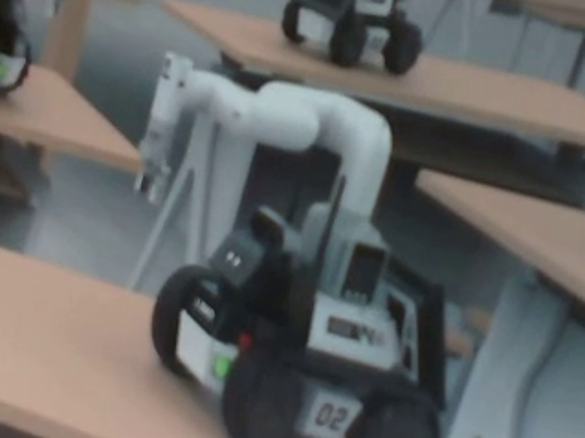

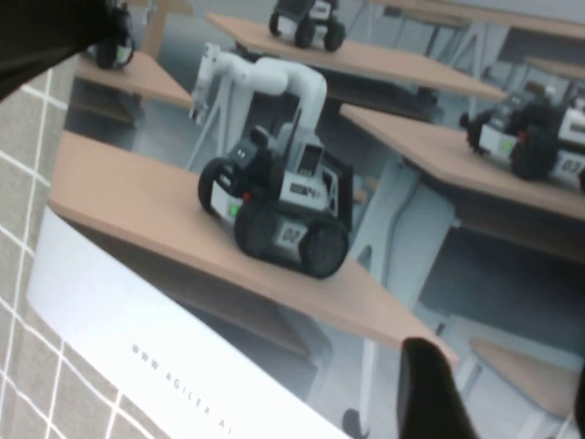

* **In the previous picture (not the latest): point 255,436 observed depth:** 20 centimeters
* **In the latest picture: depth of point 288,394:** 19 centimeters
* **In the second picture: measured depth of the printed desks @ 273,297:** 19 centimeters
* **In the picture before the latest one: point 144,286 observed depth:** 22 centimeters
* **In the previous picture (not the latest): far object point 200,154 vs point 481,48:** point 200,154
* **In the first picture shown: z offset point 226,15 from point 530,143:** 4 centimeters
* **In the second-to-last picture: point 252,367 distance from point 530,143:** 7 centimeters
